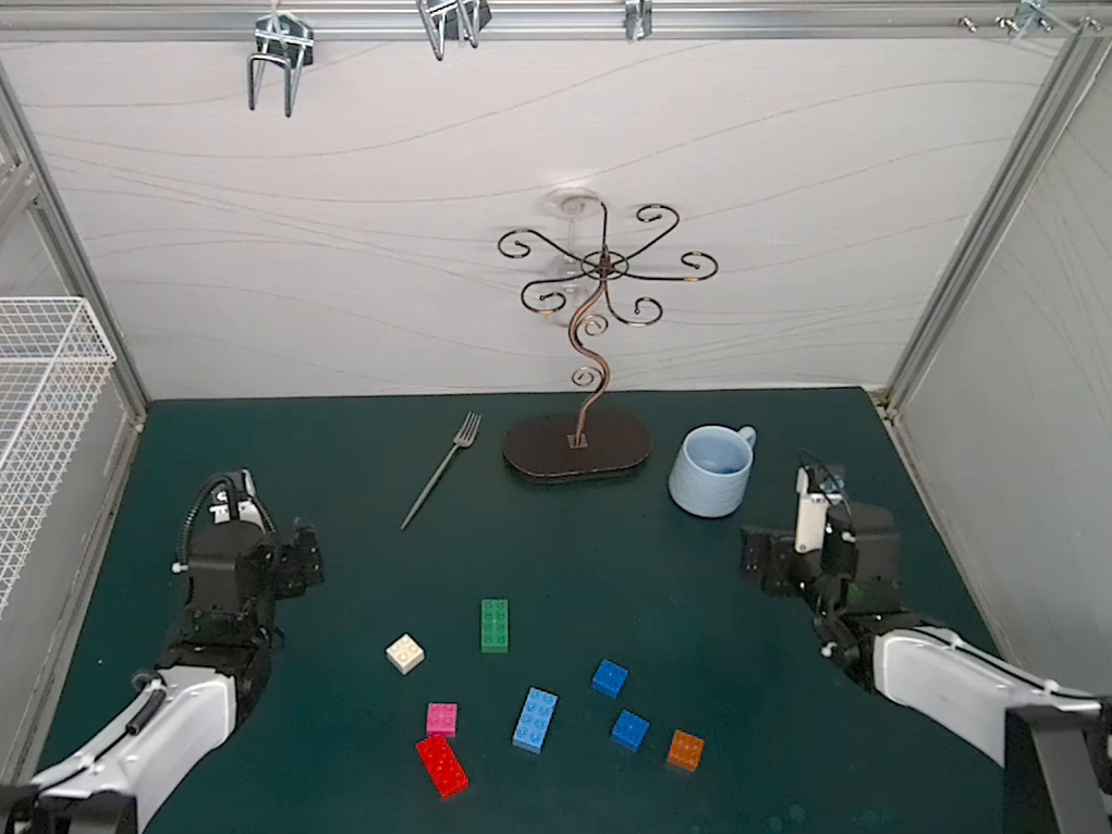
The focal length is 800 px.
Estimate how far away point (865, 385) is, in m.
1.283
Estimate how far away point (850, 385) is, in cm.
127.6
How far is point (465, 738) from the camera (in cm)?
90.4
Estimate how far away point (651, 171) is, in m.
0.978
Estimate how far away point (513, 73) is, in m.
0.874
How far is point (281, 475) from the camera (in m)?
1.123
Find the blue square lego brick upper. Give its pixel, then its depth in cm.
(610, 677), 92.7 cm
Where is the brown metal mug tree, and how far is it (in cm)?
(560, 445), 116.8 cm
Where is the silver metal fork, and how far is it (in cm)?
(468, 430), 119.3 cm
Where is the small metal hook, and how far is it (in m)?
(637, 20), 0.799 m
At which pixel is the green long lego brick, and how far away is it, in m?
(493, 612), 0.992 m
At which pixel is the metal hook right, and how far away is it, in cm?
(1036, 5), 78.6 cm
